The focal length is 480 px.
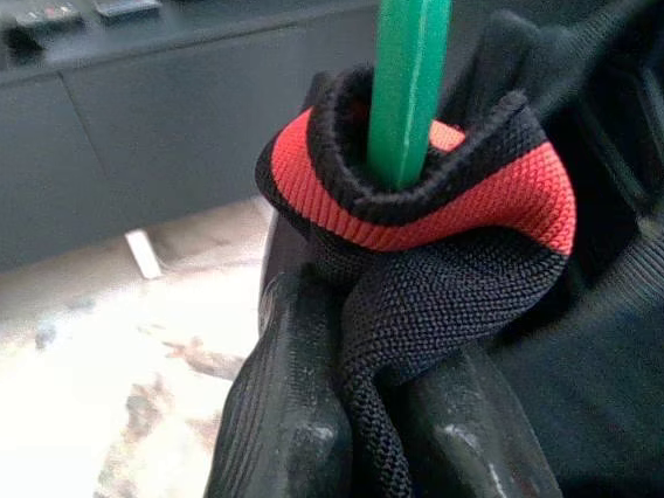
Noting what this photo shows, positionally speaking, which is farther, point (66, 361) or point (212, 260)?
point (212, 260)

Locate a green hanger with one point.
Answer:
(408, 68)

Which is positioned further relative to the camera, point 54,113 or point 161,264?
point 161,264

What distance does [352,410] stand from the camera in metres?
0.058

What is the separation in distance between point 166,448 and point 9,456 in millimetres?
274

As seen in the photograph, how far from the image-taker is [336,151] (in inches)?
2.34

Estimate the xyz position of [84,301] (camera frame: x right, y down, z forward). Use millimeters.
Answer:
(-534, 113, 1002)

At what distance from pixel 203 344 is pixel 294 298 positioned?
90.7 centimetres

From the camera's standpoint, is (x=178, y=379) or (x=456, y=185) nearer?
(x=456, y=185)

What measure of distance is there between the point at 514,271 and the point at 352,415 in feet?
0.090

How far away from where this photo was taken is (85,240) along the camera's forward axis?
0.831m

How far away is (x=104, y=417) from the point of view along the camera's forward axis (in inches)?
32.57

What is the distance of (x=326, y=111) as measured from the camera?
0.060 metres

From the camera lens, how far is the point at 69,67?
2.117ft

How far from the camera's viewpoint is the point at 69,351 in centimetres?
91.8

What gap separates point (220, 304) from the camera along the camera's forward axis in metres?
0.989

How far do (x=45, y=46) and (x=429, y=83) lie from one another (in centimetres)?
77.5

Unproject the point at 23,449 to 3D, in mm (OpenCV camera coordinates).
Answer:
(-535, 348, 798)
